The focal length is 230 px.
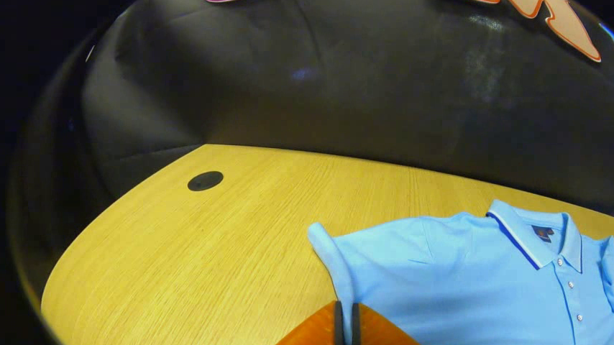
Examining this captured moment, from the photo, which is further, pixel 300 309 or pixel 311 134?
pixel 311 134

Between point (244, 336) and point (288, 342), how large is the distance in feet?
0.169

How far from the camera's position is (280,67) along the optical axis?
11.99 inches

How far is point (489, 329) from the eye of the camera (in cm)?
8.5

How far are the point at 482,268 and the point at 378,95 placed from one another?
261mm

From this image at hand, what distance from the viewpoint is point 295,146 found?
1.222 feet

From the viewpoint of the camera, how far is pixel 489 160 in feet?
0.858

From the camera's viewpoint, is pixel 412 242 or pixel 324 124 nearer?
pixel 412 242

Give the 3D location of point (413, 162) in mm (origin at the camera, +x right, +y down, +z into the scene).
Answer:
(155, -20, 315)

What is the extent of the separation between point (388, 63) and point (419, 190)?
7.51 inches

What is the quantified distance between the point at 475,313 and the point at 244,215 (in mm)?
233

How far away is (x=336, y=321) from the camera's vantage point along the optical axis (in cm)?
9.9

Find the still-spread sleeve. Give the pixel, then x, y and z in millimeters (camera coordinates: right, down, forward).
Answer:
[328,253], at (16, 70, 165)

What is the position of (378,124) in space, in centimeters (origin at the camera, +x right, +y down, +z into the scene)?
(9.6, -7.8, 30.4)

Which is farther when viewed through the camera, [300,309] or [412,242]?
[412,242]

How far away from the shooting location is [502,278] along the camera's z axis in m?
0.124

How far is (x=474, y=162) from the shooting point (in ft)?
0.896

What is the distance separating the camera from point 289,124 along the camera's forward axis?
0.354 metres
